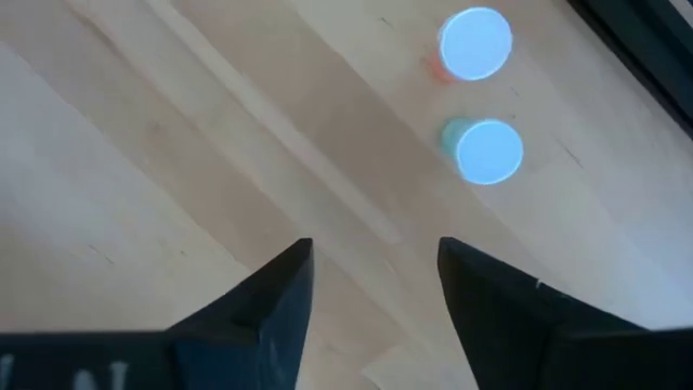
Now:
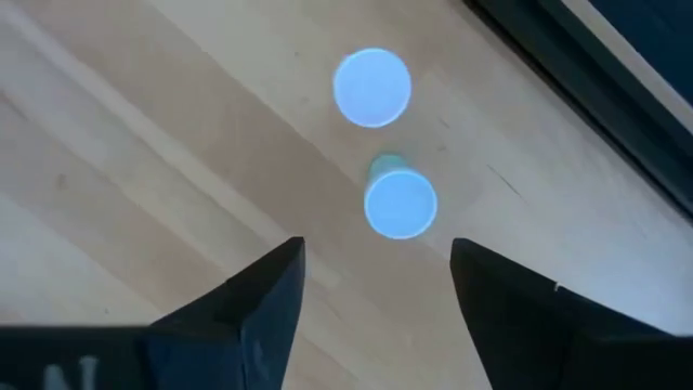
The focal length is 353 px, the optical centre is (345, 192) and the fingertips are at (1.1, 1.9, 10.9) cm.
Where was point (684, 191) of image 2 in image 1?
out of view
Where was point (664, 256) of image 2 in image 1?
out of view
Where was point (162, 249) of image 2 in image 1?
[243, 200]
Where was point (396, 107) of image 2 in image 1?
[494, 64]
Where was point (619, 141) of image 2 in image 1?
out of view
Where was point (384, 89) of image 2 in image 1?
[487, 44]
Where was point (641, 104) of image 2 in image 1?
out of view
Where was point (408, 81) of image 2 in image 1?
[510, 41]
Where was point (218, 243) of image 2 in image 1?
[293, 196]
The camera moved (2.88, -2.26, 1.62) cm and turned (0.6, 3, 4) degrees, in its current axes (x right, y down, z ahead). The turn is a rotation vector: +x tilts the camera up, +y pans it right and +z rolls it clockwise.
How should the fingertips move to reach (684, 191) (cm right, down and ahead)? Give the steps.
Match in image 1: out of view, so can't triangulate
Depth by eye ≈ 16.1 cm
Right of the camera ≈ 15.7 cm
Down from the camera ≈ -0.1 cm
From the fingertips = (right, down, depth) - fingertips = (15.7, -0.1, 16.1) - (1.1, 1.9, 10.9) = (14.6, -2.0, 5.2) cm
Between the fingers? no
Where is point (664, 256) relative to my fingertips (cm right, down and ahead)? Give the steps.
Match in image 1: out of view, so can't triangulate
Depth by eye ≈ 18.1 cm
Right of the camera ≈ 16.6 cm
Down from the camera ≈ 3.3 cm
From the fingertips = (right, down, depth) - fingertips = (16.6, 3.3, 18.1) - (1.1, 1.9, 10.9) = (15.5, 1.4, 7.2) cm
Between the fingers? no
